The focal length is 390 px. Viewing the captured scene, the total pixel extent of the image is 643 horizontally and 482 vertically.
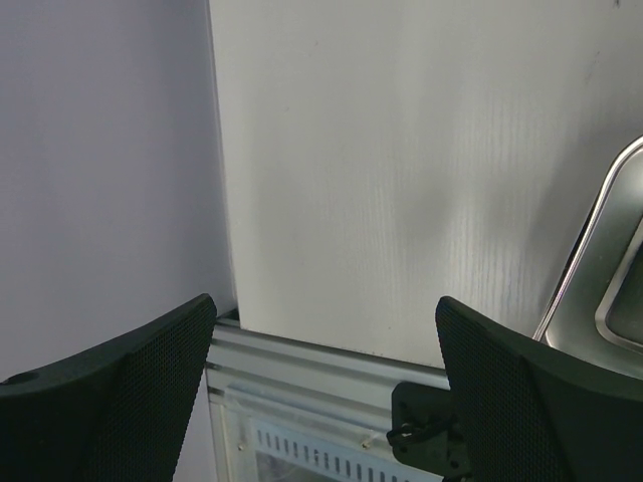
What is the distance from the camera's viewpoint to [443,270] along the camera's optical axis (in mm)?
281

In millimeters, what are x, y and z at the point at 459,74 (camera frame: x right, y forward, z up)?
(84, 248, 108)

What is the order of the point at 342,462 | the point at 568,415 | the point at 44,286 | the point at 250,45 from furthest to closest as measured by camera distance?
the point at 342,462 > the point at 250,45 > the point at 44,286 > the point at 568,415

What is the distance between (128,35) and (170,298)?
0.767 feet

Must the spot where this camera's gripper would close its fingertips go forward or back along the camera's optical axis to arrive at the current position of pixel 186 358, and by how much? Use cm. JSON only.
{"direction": "back", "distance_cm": 3.5}

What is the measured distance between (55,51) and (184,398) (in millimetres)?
286

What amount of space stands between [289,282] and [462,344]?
245 millimetres

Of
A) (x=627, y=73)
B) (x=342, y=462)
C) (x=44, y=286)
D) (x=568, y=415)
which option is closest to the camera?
(x=568, y=415)

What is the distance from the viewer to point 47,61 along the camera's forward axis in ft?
0.886

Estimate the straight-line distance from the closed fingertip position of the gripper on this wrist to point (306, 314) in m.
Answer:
0.204

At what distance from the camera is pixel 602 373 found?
7.3cm

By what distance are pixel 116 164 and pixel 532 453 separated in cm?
34.2

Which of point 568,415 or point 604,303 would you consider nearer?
point 568,415

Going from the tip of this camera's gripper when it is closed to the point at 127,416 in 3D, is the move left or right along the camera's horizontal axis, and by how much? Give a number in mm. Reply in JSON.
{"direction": "left", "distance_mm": 41}

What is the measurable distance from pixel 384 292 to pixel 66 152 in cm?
26.0

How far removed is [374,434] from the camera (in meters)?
0.337

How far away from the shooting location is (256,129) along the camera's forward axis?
331 mm

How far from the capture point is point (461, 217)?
0.875 ft

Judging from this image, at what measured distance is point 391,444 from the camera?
1.066 ft

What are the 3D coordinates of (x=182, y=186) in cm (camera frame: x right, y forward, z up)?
(-14.2, 38.0, 5.6)

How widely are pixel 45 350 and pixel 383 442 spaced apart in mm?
274

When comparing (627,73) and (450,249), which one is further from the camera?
(450,249)

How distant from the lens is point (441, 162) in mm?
265

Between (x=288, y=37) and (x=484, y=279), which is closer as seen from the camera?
(x=484, y=279)

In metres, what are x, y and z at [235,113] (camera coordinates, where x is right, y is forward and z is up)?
(-0.080, 0.338, 0.113)

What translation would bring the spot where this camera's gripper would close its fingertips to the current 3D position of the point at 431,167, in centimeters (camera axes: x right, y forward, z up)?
(7.2, 12.0, 7.3)

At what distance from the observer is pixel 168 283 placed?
0.376m
